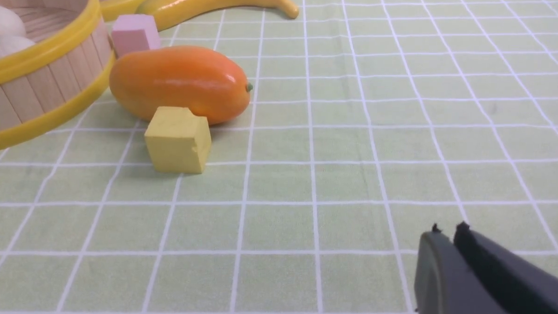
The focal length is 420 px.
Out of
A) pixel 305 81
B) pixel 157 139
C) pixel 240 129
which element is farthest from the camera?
pixel 305 81

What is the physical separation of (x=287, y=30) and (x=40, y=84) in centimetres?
25.4

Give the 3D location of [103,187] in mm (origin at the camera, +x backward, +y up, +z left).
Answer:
(-308, -22, 127)

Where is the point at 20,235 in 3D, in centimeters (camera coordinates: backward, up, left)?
(-27.9, -5.1, 17.0)

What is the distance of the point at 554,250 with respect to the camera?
0.842 ft

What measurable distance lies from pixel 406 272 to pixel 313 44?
275mm

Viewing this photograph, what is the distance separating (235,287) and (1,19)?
1.051 ft

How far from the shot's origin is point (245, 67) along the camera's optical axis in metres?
0.421

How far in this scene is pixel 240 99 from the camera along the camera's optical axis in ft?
1.081

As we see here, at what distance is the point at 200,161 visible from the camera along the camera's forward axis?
308mm

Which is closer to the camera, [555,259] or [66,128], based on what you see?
[555,259]

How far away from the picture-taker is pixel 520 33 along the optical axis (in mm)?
446

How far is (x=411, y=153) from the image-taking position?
0.324 meters

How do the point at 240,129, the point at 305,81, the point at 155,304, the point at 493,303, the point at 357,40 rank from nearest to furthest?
the point at 493,303
the point at 155,304
the point at 240,129
the point at 305,81
the point at 357,40

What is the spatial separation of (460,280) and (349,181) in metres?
0.216

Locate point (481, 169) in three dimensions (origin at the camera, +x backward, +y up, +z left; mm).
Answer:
(-308, -9, -147)

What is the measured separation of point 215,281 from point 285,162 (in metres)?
0.108

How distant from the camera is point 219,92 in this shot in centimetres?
31.8

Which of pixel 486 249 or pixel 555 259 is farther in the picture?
pixel 555 259

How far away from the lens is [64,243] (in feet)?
0.896

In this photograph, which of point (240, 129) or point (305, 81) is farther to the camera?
point (305, 81)

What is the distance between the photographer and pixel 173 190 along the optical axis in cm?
30.4

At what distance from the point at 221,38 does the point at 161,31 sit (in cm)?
7.3
